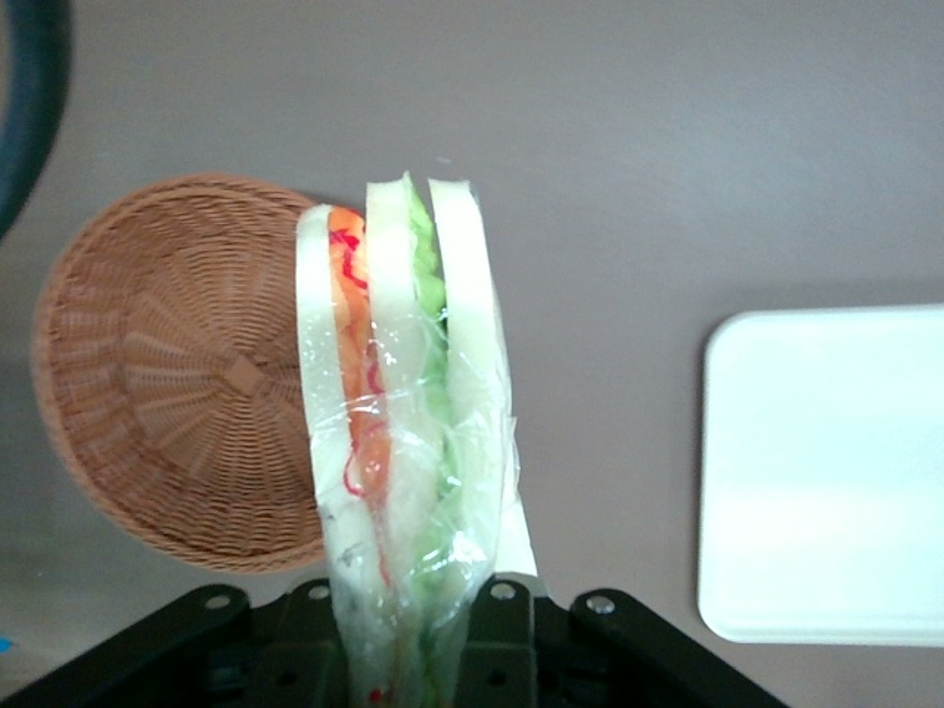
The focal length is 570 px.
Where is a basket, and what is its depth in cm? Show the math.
Location: (155, 369)
Edges: (170, 179), (180, 558)
Size in the image = sqrt((180 - 170)**2 + (558 - 179)**2) = 379 px
Physical size ~ 28.0 cm
Depth = focal length * physical size / size in the image = 570 * 28.0 / 379 = 42.1 cm
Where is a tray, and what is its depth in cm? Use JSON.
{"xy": [826, 472], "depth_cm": 43.5}
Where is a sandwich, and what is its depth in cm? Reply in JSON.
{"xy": [401, 398], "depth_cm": 12.7}
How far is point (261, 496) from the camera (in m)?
0.47
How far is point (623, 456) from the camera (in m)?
0.45
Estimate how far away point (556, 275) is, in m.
0.43
